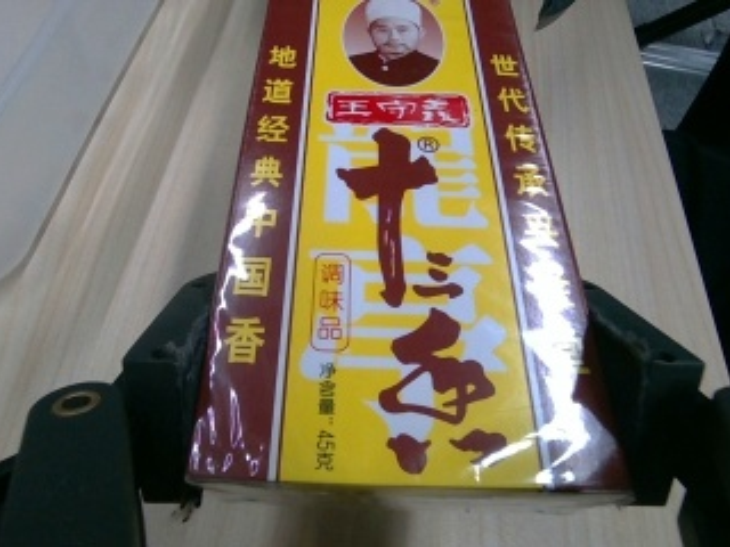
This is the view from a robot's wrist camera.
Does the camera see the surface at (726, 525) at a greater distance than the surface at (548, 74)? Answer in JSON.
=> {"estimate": false}
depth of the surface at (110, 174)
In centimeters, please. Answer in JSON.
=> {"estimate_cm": 17.1}
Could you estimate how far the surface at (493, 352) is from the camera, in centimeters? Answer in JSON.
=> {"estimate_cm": 7.6}
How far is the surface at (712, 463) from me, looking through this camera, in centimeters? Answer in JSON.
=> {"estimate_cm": 6.5}
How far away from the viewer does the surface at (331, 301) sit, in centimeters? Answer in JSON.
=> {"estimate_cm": 7.9}
